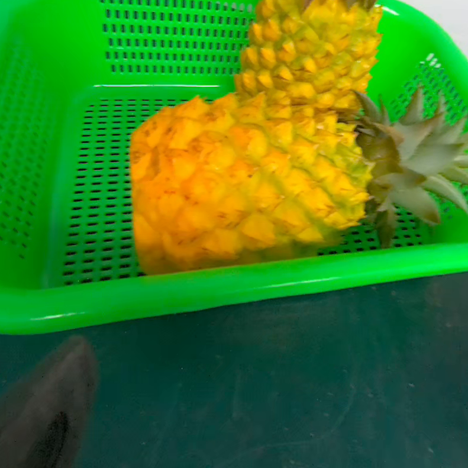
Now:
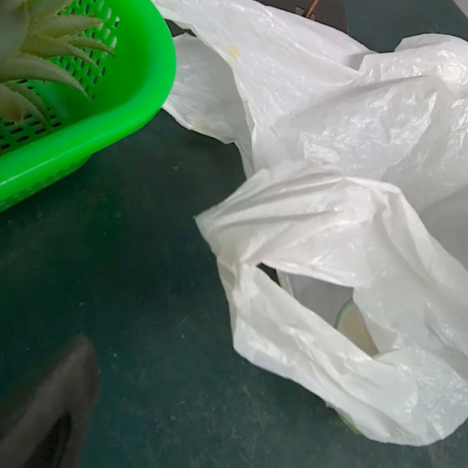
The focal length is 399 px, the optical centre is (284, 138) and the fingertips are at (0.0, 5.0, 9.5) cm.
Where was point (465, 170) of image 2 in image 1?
out of view
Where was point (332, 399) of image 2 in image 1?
out of view
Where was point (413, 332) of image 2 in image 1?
out of view
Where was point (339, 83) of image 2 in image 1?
out of view
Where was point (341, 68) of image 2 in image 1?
out of view
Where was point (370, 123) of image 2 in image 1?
out of view
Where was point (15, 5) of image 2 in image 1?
[449, 141]
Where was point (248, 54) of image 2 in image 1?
out of view
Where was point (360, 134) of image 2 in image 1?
out of view
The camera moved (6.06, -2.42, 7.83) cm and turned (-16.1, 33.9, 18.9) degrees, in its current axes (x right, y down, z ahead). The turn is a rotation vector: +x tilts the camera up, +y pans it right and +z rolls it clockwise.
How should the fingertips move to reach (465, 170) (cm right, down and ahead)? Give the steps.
Match in image 1: out of view, so can't triangulate
Depth by eye ≈ 31.3 cm
Right of the camera ≈ 14.2 cm
Down from the camera ≈ 2.3 cm
Offset = (right, down, depth) − fingertips = (14.2, 2.3, 31.3) − (0.0, 5.0, 9.5) = (14.2, -2.7, 21.8) cm
Between the fingers? no
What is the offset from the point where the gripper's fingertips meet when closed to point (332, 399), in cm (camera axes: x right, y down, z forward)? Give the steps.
Match in image 1: out of view, so can't triangulate
Depth by eye ≈ 18.9 cm
Right of the camera ≈ 2.3 cm
Down from the camera ≈ 11.6 cm
Offset = (right, down, depth) − fingertips = (2.3, 11.6, 18.9) − (0.0, 5.0, 9.5) = (2.3, 6.6, 9.4) cm
Between the fingers? no
